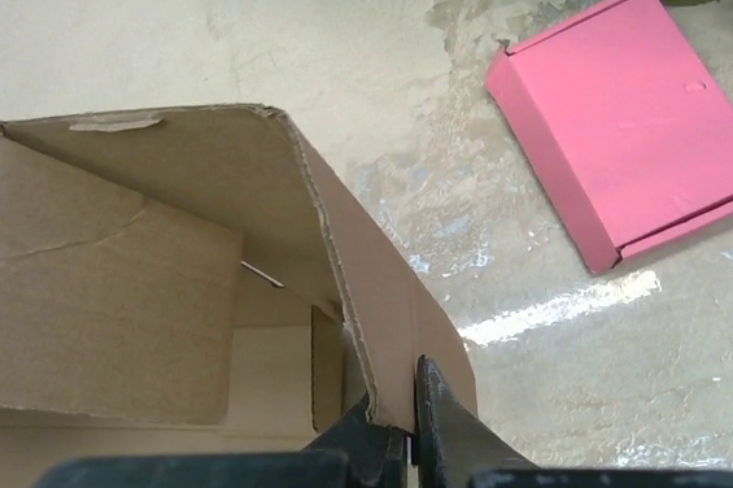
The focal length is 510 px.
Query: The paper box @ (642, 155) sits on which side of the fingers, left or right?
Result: Right, as far as I can tell.
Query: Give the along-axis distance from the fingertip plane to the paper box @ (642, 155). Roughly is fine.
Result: Looks like 13cm.
